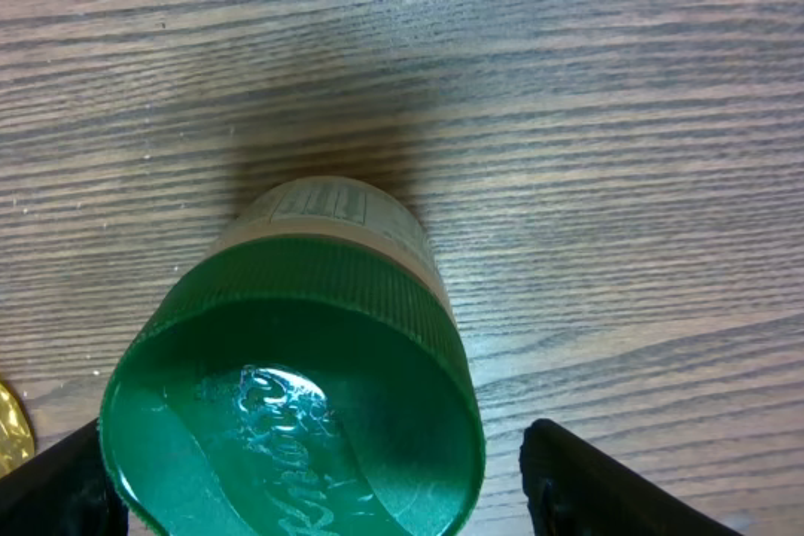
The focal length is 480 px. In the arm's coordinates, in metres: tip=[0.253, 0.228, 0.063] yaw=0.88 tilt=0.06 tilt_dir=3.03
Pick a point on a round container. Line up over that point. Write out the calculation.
Round container: at (289, 419)
Spot straight below the gripper: (338, 443)
Error right in the picture: about -0.007 m
Error up in the picture: about 0.018 m
Picture right, in the arm's axes = (cos(yaw), sin(yaw)) = (cos(0.88), sin(0.88)) = (0.637, 0.771)
Picture up, in the arm's axes = (-sin(yaw), cos(yaw)) = (-0.771, 0.637)
Move = error right * picture right + error up * picture up = -0.007 * (0.637, 0.771) + 0.018 * (-0.771, 0.637) = (-0.018, 0.006) m
New position = tip + move = (0.253, 0.228) + (-0.018, 0.006) = (0.235, 0.234) m
Length of the move = sqrt((-0.018)^2 + 0.006^2) = 0.019 m
Already lined up (within 0.02 m)? 0.019 < 0.02, so yes
